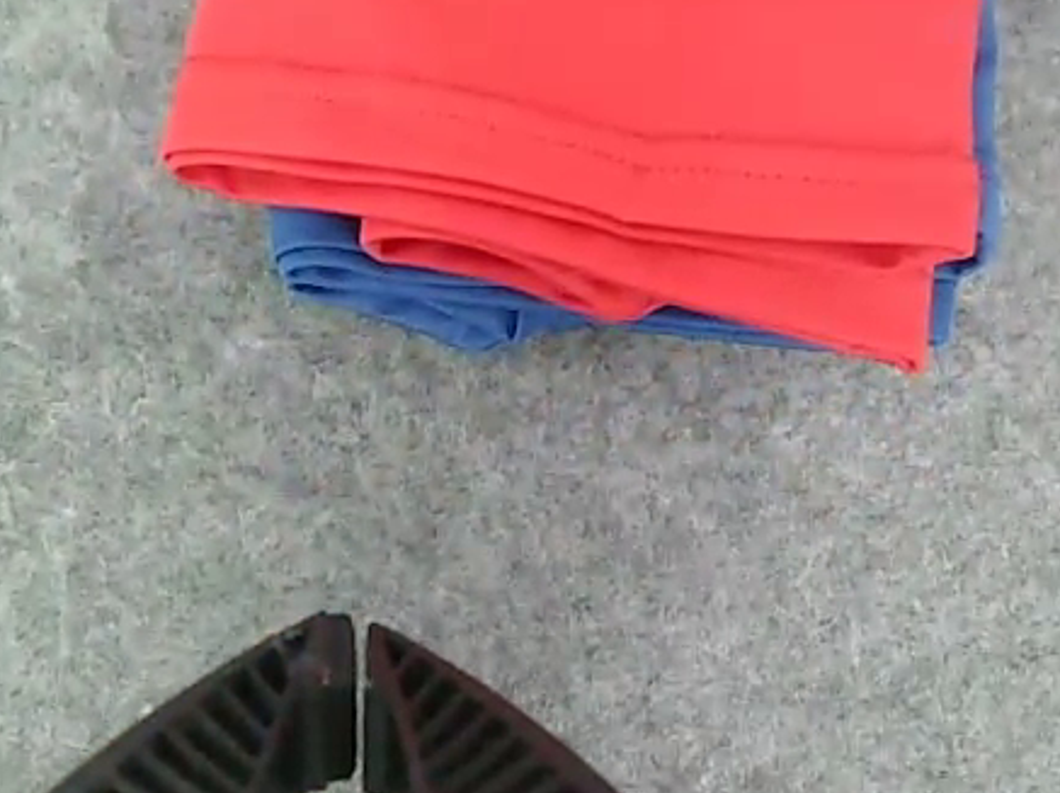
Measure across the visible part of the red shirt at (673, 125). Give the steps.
Physical size ≈ 14.6 cm
Endpoints: (166, 122), (991, 128)
Apparent size = √((991 - 166)² + (128 - 122)²) = 825 px
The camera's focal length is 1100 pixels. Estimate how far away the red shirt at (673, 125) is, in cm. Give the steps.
Depth = focal length × physical size / apparent size = 1100 × 14.6 / 825 = 19.5 cm
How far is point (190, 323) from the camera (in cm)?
23.8
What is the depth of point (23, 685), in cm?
24.2
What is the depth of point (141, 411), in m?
0.239
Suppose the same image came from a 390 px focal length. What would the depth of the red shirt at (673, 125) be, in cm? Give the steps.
Depth = focal length × physical size / apparent size = 390 × 14.6 / 825 = 6.9 cm
